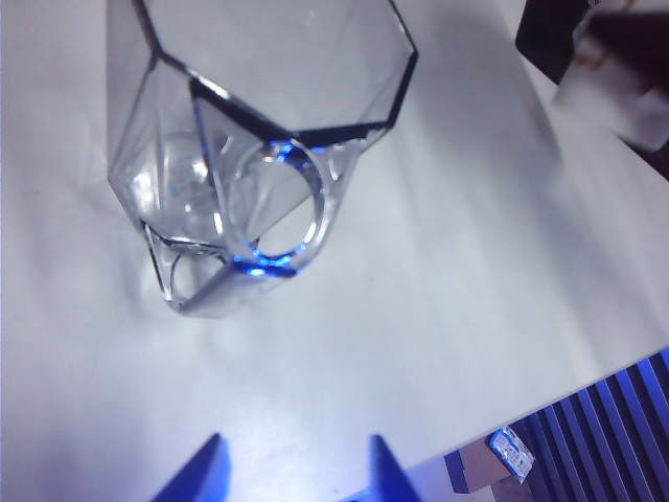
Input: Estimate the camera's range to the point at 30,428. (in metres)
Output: Around 0.151 metres
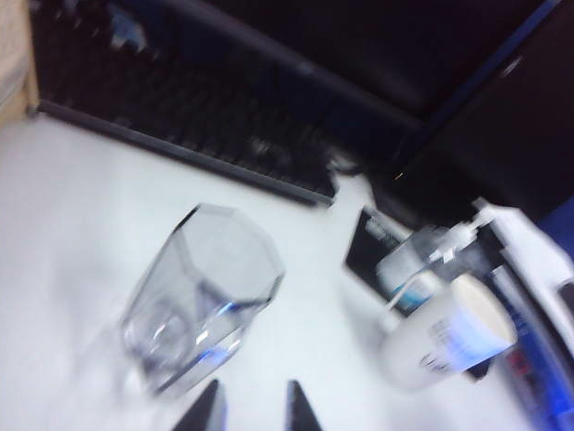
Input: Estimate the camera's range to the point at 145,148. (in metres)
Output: Around 0.466 metres
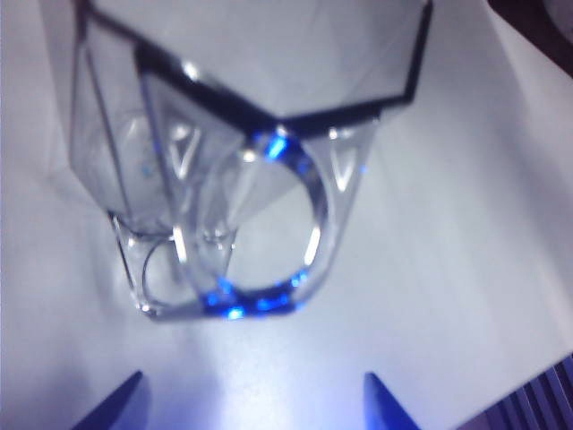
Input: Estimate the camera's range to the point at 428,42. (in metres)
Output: Around 0.271 metres
